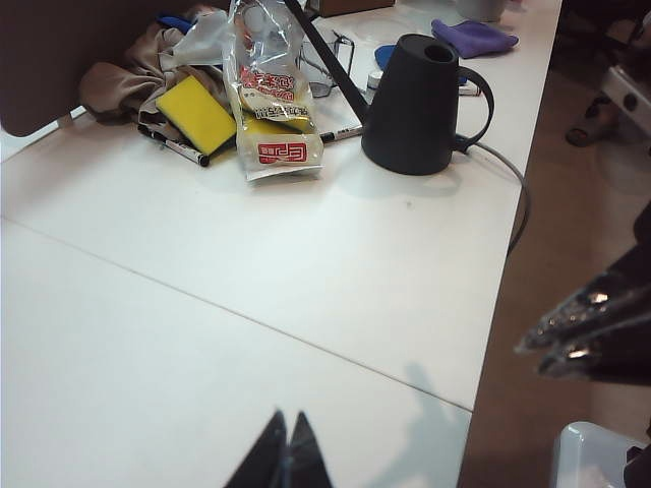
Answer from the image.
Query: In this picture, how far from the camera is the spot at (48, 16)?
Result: Approx. 62.7 centimeters.
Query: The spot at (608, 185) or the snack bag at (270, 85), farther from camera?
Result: The spot at (608, 185).
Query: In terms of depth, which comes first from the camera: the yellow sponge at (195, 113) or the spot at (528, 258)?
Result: The yellow sponge at (195, 113).
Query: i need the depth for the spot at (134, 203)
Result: Approx. 62.6 centimeters.
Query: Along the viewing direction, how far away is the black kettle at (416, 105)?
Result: Approx. 66.2 centimeters.
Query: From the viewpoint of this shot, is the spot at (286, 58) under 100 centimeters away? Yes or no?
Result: Yes.
